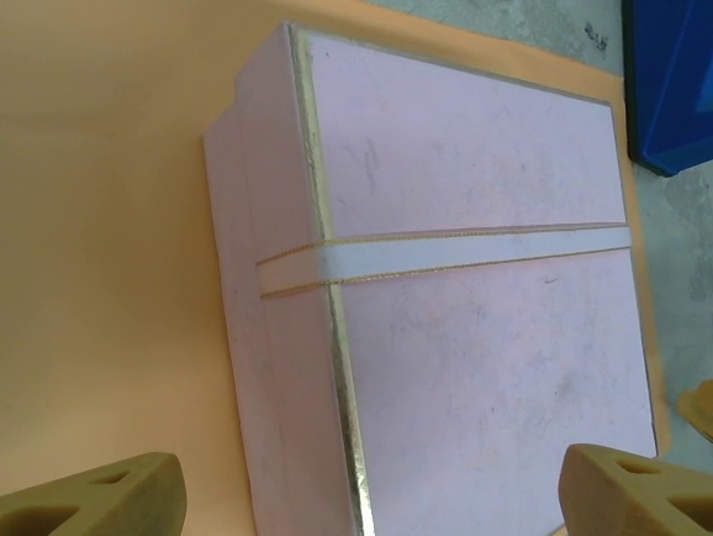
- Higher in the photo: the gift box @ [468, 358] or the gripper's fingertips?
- The gift box @ [468, 358].
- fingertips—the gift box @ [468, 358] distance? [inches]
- Approximately 2.0 in.
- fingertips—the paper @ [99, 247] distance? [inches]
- Approximately 4.2 in.
